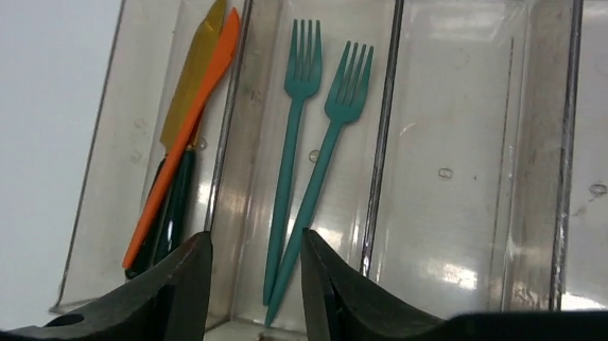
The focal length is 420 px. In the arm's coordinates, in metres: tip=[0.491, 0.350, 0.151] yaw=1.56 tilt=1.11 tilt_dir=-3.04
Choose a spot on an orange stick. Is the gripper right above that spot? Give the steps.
Orange stick: pixel (222, 56)
Spot straight below the gripper: (305, 257)
Error right in the image ~ -0.049 m
Error up in the image ~ 0.134 m
Image right, in the arm's axes = (cos(yaw), sin(yaw)) = (cos(1.56), sin(1.56)) = (0.011, 1.000)
Image up, in the arm's axes = (-sin(yaw), cos(yaw)) = (-1.000, 0.011)
Move = error right * image right + error up * image up = -0.049 * (0.011, 1.000) + 0.134 * (-1.000, 0.011) = (-0.135, -0.048) m
Target = tip + move = (0.491, 0.350) + (-0.135, -0.048) = (0.356, 0.302) m
Distance to move = sqrt((-0.135)**2 + (-0.048)**2) = 0.143 m
Lined up (within 0.02 m)? 0.143 >= 0.02, so no
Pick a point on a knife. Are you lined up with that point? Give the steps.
Knife: pixel (163, 238)
Spot straight below the gripper: (305, 257)
Error right in the image ~ -0.088 m
Error up in the image ~ 0.013 m
Image right, in the arm's axes = (cos(yaw), sin(yaw)) = (cos(1.56), sin(1.56)) = (0.011, 1.000)
Image up, in the arm's axes = (-sin(yaw), cos(yaw)) = (-1.000, 0.011)
Move = error right * image right + error up * image up = -0.088 * (0.011, 1.000) + 0.013 * (-1.000, 0.011) = (-0.014, -0.088) m
Target = tip + move = (0.491, 0.350) + (-0.014, -0.088) = (0.477, 0.262) m
Distance to move = sqrt((-0.014)**2 + (-0.088)**2) = 0.089 m
Lined up (within 0.02 m)? 0.089 >= 0.02, so no
